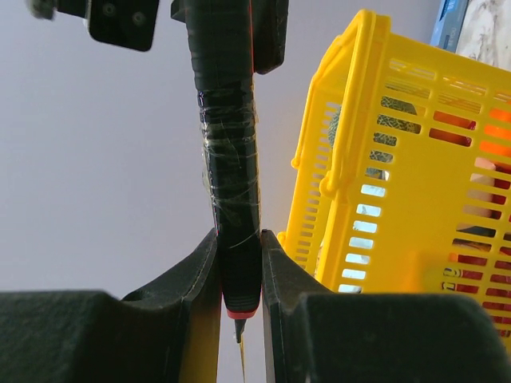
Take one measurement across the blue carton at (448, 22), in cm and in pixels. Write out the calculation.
Actual size ≈ 4.4 cm
Opposite edges: (437, 20), (461, 26)
Size in the image = √((461 - 437)² + (26 - 20)²) = 25 px
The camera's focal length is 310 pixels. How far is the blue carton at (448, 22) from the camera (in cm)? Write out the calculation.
Depth = focal length · actual size / size in the image = 310 · 4.4 / 25 = 54.6 cm
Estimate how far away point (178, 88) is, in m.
0.57
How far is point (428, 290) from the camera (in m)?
0.30
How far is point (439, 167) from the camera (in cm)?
28.2
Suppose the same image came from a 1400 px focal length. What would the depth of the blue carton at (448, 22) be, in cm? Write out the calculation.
Depth = focal length · actual size / size in the image = 1400 · 4.4 / 25 = 246.4 cm
